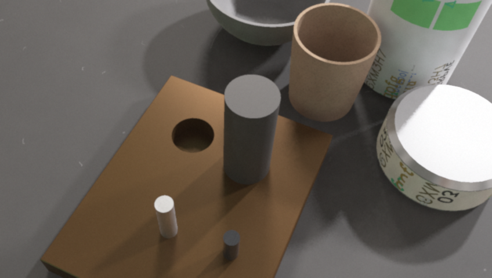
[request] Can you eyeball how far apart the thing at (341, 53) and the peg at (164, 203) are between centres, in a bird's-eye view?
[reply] 15.8cm
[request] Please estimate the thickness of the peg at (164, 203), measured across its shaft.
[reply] 1.0cm
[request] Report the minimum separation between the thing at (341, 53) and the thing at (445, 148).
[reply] 2.5cm
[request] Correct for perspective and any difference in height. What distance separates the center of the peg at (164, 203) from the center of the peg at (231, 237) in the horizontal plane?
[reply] 3.9cm
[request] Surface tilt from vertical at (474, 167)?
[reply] 90°
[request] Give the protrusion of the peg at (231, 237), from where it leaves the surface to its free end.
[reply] 2.1cm
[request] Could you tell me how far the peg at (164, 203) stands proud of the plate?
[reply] 3.4cm
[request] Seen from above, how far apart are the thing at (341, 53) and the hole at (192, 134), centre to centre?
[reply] 10.6cm
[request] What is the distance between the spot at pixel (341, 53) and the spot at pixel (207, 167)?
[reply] 13.6cm
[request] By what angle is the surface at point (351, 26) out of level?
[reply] 87°
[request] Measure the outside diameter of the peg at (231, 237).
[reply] 0.9cm
